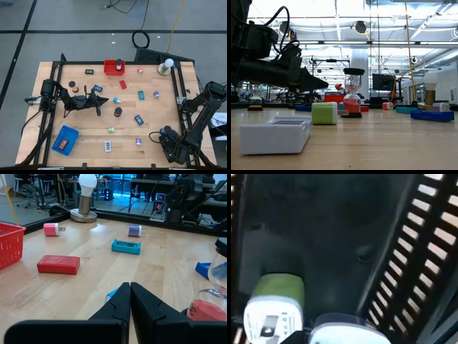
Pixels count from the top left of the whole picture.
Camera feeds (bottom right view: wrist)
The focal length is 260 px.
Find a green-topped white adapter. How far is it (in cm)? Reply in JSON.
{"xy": [273, 311], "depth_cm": 13.6}
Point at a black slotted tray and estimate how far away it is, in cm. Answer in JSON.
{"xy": [299, 223], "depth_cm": 14.4}
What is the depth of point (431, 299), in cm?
12.4
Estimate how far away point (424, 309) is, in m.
0.13
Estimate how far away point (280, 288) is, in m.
0.14
